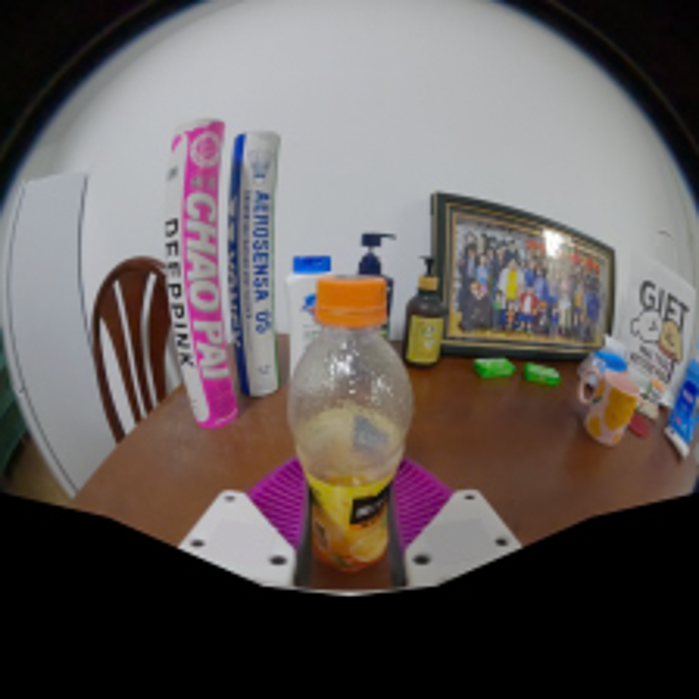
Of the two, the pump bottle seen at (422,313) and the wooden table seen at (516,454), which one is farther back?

the pump bottle

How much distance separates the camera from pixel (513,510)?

~204 millimetres

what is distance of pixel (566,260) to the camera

~506 millimetres

